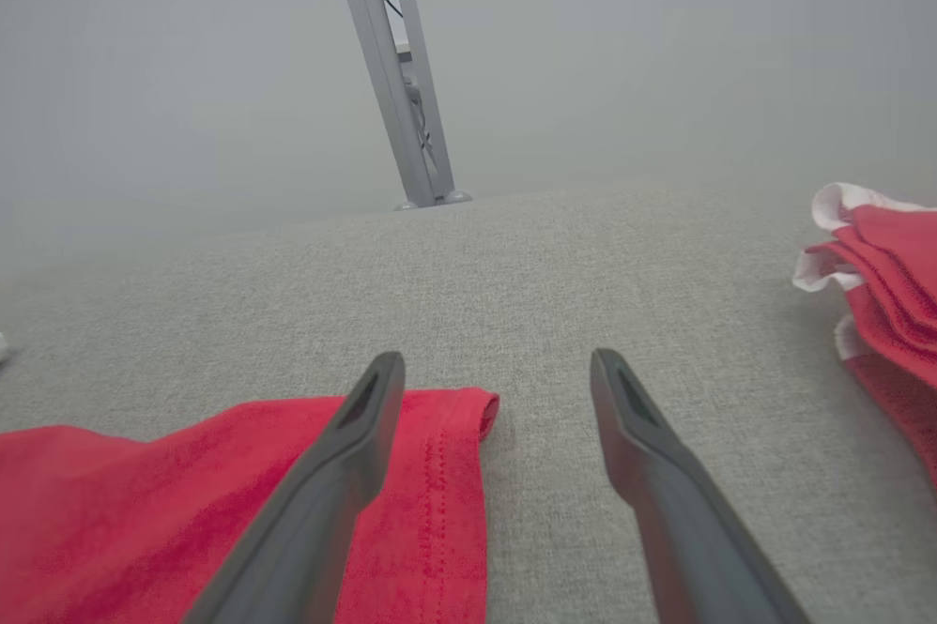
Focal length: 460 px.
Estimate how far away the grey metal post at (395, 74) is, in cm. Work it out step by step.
Actual size: about 7.2 cm
Edges: (370, 81), (429, 66)
Size in pixels = sqrt((429 - 370)^2 + (81 - 66)^2) = 61 px
Depth = focal length * actual size / size in pixels = 460 * 7.2 / 61 = 54.3 cm
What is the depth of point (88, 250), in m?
0.682
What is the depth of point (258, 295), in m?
0.267
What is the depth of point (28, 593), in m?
0.130
